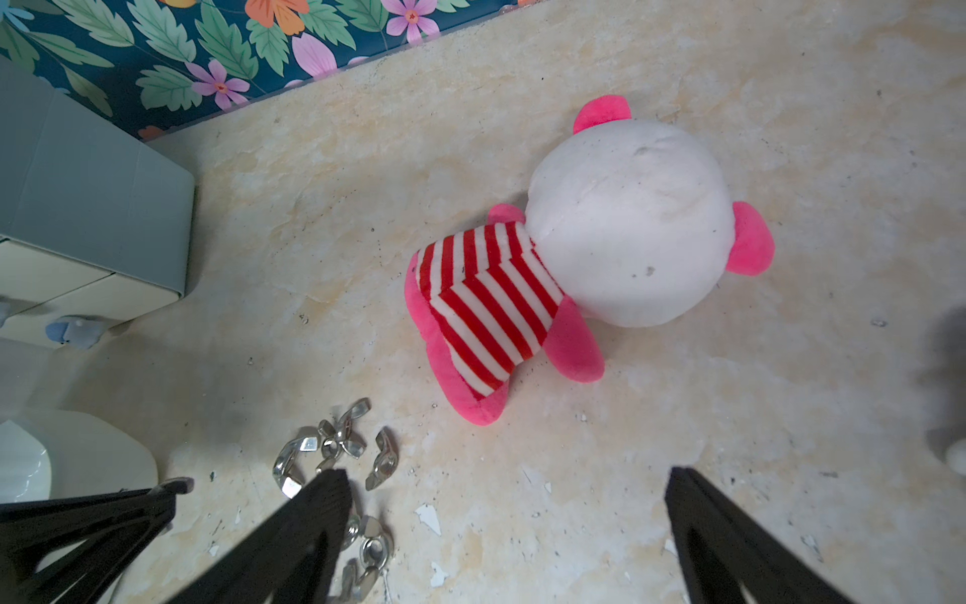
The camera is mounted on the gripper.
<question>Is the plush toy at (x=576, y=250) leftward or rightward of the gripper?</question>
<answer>Right</answer>
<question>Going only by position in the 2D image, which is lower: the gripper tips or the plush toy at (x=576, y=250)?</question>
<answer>The gripper tips</answer>
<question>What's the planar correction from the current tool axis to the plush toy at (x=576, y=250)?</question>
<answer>Right: 4.0 cm, up: 3.2 cm</answer>
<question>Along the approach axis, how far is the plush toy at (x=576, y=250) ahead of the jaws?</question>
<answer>Approximately 9.7 cm</answer>
